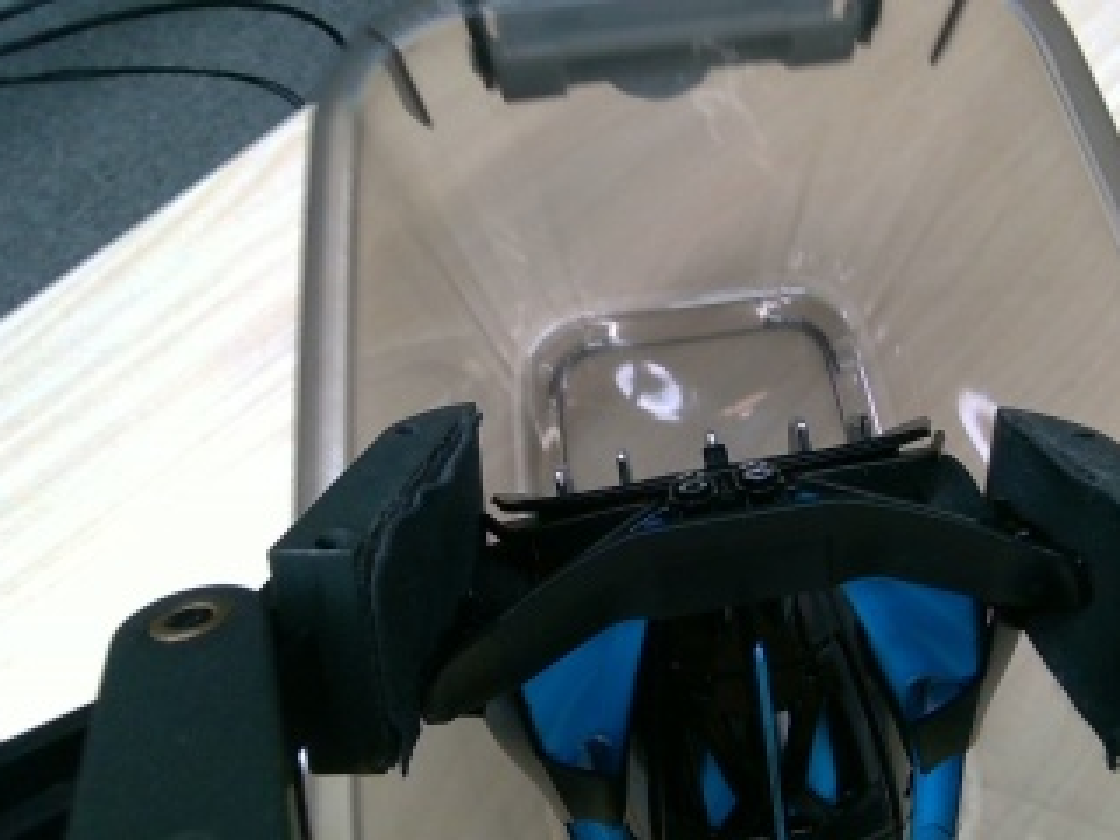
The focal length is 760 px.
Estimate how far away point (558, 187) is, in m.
0.233
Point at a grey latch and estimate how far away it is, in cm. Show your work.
Position in the image: (663, 43)
Endpoints: (474, 50), (852, 50)
Size in the image = 852 - 474 = 378 px
Physical size ≈ 9.5 cm
Depth = focal length · physical size / size in the image = 760 · 9.5 / 378 = 19.1 cm
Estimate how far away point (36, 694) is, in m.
0.244
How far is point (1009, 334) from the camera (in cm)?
28.2
